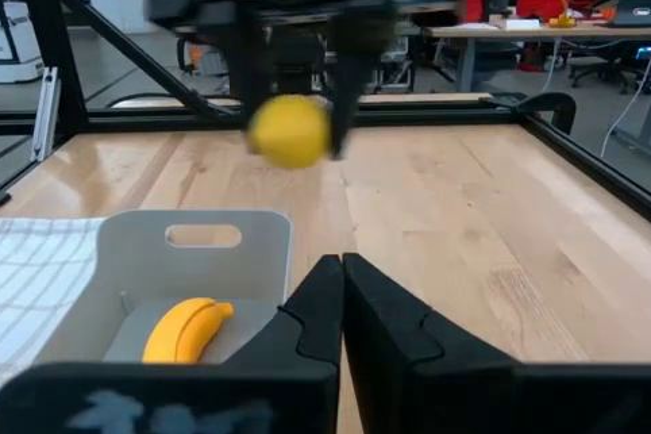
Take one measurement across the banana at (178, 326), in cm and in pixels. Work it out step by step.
Real span ≈ 3.3 cm
Edge pixels: (164, 316), (204, 346)
Apparent span = √((204 - 164)² + (346 - 316)²) = 50 px
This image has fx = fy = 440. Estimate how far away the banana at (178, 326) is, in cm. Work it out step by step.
Depth = focal length · real span / apparent span = 440 · 3.3 / 50 = 29.0 cm
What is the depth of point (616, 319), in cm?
32.1
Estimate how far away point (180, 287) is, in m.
0.35
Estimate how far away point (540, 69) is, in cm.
369.5
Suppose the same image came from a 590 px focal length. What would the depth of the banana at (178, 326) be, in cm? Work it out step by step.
Depth = focal length · real span / apparent span = 590 · 3.3 / 50 = 38.9 cm
